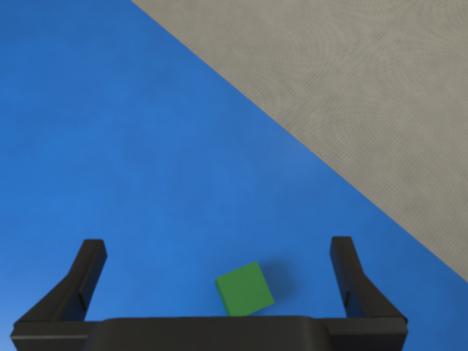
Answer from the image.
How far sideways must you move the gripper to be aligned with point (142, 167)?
113 mm to the left
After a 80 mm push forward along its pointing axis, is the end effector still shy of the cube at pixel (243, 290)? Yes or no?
yes
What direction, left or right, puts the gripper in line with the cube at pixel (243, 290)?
right
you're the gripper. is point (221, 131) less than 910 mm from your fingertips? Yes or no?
yes
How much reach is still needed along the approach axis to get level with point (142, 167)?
305 mm
